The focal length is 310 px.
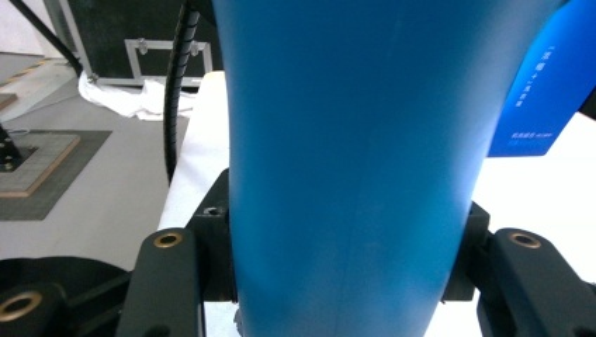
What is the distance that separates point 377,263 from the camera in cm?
5.8

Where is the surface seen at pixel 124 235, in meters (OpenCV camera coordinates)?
(-0.618, 0.240, 1.085)

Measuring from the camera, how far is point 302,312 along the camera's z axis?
0.07 m

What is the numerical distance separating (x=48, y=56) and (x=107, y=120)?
51.68 inches

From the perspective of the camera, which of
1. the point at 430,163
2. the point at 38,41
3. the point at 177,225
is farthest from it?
the point at 38,41

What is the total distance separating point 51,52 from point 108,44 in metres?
1.21

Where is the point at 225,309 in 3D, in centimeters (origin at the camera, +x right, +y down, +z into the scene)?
(-4.2, 8.2, 17.7)

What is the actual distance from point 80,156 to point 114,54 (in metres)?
0.63

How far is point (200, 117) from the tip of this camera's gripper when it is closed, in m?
0.28

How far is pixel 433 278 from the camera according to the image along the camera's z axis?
2.61 inches

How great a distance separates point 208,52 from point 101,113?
0.72 m

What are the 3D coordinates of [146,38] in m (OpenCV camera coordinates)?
(-0.797, -0.687, 1.607)

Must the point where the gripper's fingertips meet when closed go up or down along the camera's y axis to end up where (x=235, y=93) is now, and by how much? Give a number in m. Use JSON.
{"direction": "up", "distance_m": 0.020}

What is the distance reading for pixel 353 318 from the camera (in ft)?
0.21

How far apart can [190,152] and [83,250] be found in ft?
3.26

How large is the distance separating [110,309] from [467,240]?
8.4cm

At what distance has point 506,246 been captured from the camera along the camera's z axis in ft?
0.22

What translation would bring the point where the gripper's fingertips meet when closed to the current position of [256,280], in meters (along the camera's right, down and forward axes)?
(-0.018, 0.019, -0.044)

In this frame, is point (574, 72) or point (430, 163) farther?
point (574, 72)

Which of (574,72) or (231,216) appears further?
(574,72)

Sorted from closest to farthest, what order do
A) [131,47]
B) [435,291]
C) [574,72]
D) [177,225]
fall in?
[435,291] < [177,225] < [574,72] < [131,47]

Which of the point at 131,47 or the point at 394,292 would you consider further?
the point at 131,47

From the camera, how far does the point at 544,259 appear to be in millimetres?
62

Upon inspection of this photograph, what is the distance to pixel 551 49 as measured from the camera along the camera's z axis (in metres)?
0.26

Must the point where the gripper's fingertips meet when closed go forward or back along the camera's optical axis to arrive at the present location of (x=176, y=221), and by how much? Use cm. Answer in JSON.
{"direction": "forward", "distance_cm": 11.6}

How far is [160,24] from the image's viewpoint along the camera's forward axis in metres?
1.56

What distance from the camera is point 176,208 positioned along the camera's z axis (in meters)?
0.24
